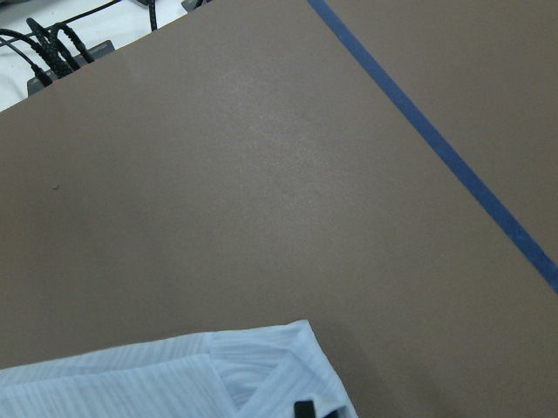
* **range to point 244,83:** 0.27 m
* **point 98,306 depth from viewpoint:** 0.22 m
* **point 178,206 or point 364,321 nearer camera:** Point 364,321
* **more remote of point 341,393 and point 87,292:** Point 87,292
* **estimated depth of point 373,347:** 0.20 m
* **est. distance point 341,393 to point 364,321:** 0.04 m
